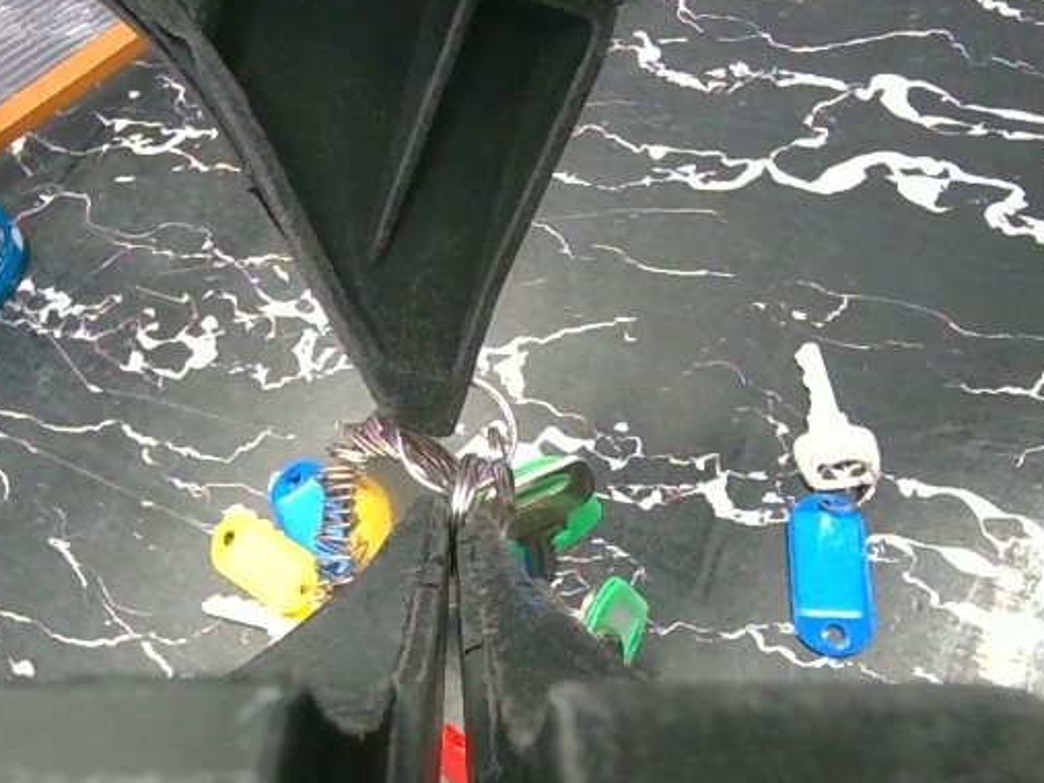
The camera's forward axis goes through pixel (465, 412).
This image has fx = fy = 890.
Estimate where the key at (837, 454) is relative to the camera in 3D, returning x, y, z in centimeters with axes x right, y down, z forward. (11.6, 1.3, 27.8)
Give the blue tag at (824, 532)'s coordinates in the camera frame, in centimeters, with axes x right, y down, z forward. (10.7, 3.6, 26.4)
